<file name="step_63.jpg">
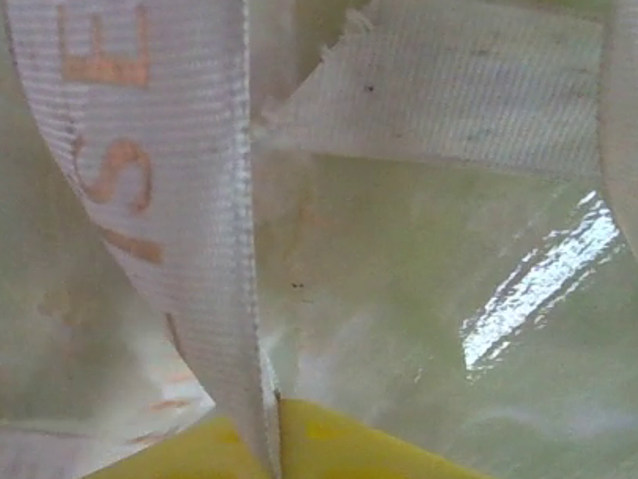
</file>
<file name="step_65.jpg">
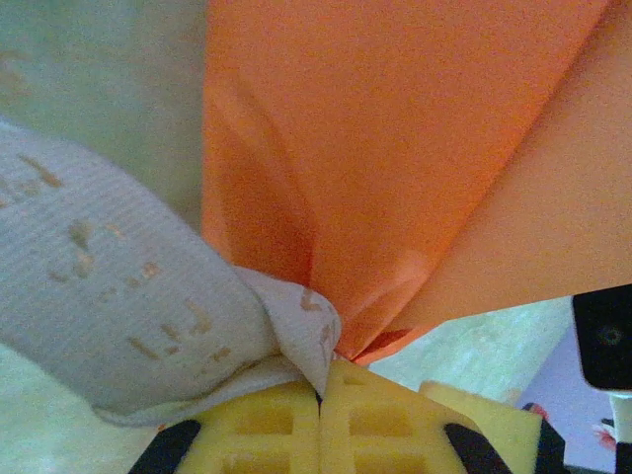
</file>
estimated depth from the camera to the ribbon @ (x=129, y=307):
51 millimetres
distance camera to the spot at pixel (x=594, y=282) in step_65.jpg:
72 millimetres
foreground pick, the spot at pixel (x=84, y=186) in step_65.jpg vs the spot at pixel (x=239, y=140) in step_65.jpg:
The spot at pixel (x=84, y=186) in step_65.jpg
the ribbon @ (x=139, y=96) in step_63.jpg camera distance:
61 millimetres
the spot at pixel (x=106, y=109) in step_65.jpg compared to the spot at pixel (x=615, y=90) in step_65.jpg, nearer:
The spot at pixel (x=615, y=90) in step_65.jpg
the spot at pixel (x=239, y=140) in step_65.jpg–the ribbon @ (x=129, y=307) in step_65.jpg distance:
35 millimetres
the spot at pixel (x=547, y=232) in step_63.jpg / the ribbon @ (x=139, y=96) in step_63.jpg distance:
65 millimetres
